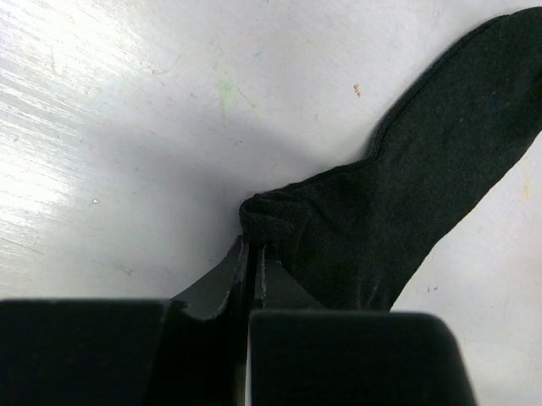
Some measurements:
### Can you measure the spot at (431,107) to the spot at (500,388)?
1: 11.0 inches 2: 6.7 inches 3: 4.1 inches 4: 2.5 inches
1

### How far is the spot at (110,222) away from the spot at (200,146)?
1: 1.9 inches 2: 1.2 inches 3: 0.8 inches
1

### How far back from the lens is the spot at (287,266)?
1: 12.4 inches 2: 6.4 inches
2

### If you measured from the camera, would the spot at (308,136) or the spot at (110,222) be closer?
1: the spot at (308,136) 2: the spot at (110,222)
2

